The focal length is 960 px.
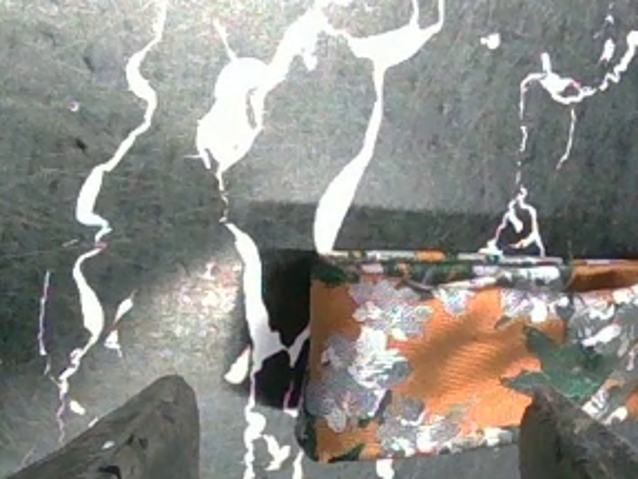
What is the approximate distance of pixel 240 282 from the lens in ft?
0.603

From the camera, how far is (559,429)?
0.118 metres

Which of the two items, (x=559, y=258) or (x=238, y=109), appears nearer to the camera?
(x=238, y=109)

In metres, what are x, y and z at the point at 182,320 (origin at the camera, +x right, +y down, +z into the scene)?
(-0.025, 0.015, 0.180)

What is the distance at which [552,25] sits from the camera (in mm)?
202

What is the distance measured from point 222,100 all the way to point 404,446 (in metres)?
0.072

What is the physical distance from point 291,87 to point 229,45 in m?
0.014

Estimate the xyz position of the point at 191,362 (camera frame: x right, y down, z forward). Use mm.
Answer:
(-24, 24, 183)

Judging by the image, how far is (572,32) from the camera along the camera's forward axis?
0.205 meters

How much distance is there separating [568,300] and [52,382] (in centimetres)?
9.8

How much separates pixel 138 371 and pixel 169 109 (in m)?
0.049

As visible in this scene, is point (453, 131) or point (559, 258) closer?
point (453, 131)

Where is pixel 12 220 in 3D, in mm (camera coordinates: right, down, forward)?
(-51, -3, 162)

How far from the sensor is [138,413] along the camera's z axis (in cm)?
12.5

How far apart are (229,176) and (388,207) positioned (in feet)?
0.117

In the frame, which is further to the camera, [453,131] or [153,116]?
[453,131]

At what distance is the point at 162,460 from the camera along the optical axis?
0.405ft

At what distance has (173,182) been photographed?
0.173 metres

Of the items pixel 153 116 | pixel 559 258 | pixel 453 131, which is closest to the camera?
pixel 153 116

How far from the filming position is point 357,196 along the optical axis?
191mm

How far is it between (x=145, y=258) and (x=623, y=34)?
117mm

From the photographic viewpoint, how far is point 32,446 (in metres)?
0.173

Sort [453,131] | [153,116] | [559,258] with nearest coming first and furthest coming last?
[153,116], [453,131], [559,258]
